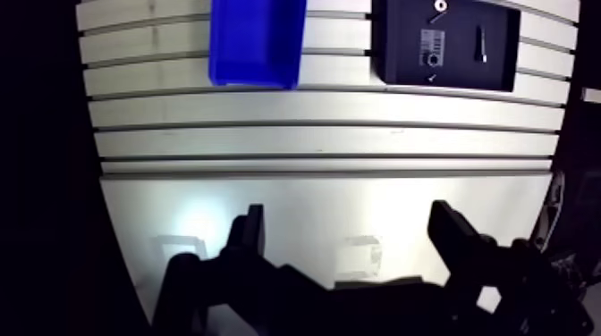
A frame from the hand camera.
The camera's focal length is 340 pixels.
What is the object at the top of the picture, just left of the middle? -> A blue bin
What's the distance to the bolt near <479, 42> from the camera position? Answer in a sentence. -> The distance between the camera and the bolt near <479, 42> comes out to 16.0 inches.
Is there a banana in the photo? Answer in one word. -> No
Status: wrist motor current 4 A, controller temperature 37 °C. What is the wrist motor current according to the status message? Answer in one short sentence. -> The wrist motor current is 4 A.
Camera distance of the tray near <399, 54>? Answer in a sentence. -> Relative to the camera, the tray near <399, 54> sits at a depth of 16.6 inches.
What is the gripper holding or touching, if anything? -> The gripper isn't holding anything that can be seen.
